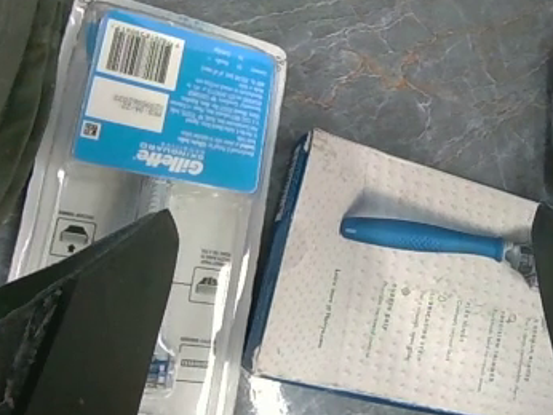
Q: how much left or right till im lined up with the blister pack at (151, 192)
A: left by 9.1 cm
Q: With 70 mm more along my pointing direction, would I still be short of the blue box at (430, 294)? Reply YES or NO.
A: NO
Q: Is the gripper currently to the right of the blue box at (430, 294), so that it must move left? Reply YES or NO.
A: NO
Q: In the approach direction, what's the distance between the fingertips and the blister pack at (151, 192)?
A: around 8.0 cm
